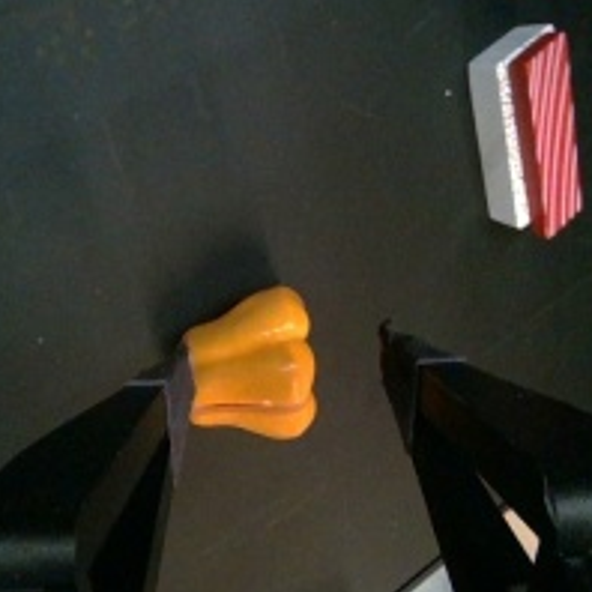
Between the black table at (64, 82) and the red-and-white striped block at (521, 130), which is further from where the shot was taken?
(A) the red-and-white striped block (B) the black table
A
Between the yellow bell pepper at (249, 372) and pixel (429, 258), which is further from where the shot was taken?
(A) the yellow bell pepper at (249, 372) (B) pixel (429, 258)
B
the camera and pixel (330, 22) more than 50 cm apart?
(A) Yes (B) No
B
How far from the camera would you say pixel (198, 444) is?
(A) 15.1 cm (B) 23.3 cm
B
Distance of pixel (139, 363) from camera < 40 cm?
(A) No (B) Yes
B
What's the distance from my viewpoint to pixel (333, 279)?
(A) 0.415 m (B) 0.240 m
B
